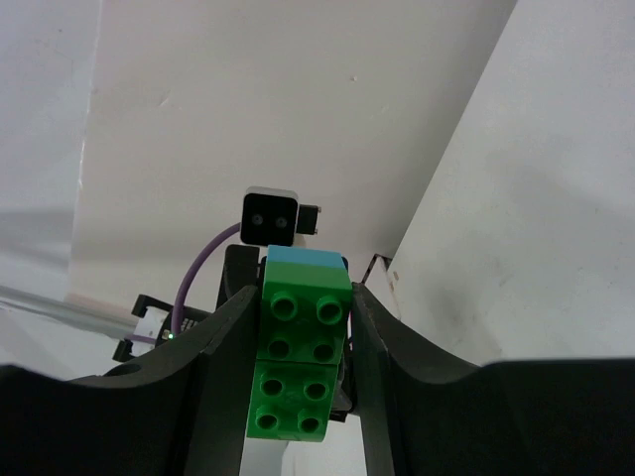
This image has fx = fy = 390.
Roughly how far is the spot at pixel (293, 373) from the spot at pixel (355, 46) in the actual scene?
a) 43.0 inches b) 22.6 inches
b)
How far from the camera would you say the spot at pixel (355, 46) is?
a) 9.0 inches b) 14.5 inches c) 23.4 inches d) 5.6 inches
c)
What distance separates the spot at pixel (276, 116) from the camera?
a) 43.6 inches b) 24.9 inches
b)
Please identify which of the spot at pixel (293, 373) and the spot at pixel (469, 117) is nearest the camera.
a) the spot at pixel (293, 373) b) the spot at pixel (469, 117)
a)
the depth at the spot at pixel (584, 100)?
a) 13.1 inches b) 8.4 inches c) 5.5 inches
a)
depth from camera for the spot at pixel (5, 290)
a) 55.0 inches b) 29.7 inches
b)
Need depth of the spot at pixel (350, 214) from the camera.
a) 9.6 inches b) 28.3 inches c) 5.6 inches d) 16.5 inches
b)
